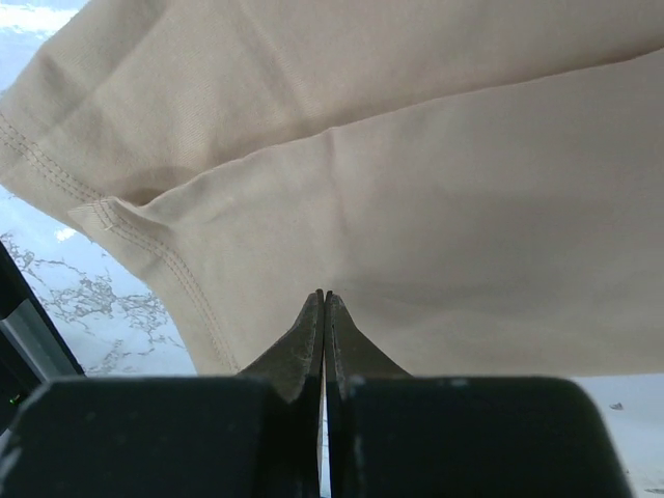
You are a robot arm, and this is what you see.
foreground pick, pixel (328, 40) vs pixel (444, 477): Pixel (444, 477)
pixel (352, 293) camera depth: 0.162 meters
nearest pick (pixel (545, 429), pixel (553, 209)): Pixel (545, 429)
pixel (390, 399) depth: 0.033 meters
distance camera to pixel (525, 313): 0.151 meters
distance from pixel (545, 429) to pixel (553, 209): 0.109 meters
